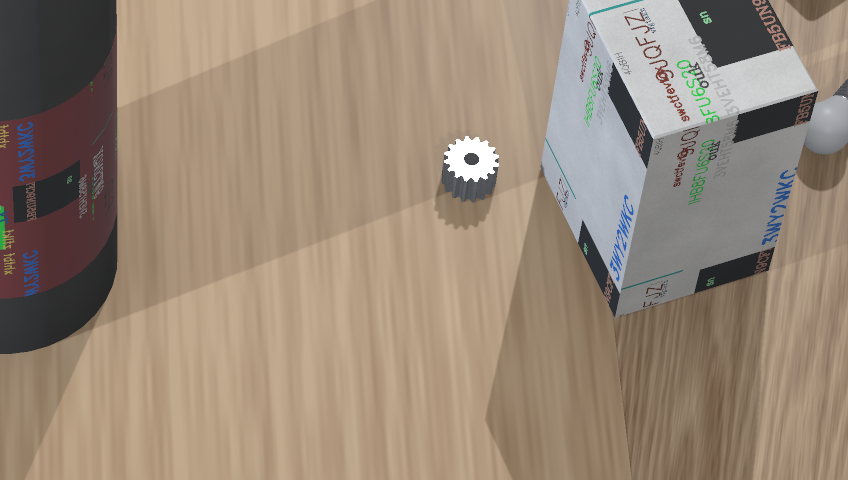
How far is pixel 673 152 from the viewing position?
130.6cm

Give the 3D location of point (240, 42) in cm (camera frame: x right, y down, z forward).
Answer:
(-7.5, -8.1, 145.6)

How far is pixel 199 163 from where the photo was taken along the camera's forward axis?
1422 mm

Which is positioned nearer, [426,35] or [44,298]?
[44,298]

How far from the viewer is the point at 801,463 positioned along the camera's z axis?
1365 mm

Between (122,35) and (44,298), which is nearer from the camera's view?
(44,298)

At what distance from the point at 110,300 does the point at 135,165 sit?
0.211 ft

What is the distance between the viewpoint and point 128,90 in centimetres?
143.9

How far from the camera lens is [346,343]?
1.381m

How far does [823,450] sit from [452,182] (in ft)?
0.599

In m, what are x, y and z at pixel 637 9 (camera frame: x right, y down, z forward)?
(0.079, -0.086, 1.324)

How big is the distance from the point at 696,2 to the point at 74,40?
0.247m

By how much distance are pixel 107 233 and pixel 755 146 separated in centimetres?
24.6

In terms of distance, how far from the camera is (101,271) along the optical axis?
1.362 meters

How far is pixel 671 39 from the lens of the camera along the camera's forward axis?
51.86 inches

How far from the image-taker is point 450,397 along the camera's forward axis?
4.496 ft

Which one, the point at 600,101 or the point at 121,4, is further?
the point at 121,4
